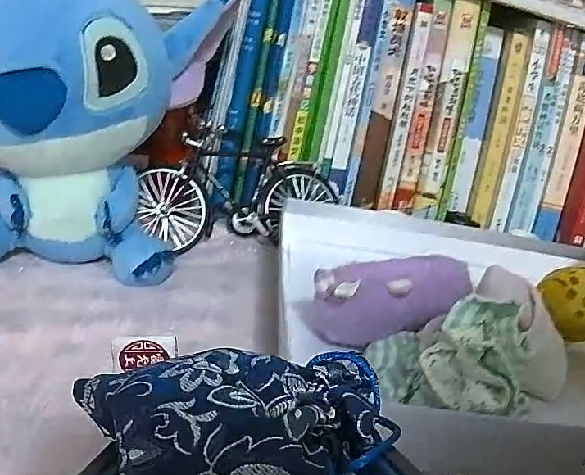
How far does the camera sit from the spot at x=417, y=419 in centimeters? approx. 21.7 cm
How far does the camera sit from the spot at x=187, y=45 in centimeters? approx. 36.9 cm
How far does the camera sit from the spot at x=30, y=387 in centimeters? approx. 25.7 cm
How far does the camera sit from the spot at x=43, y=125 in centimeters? approx. 31.2 cm
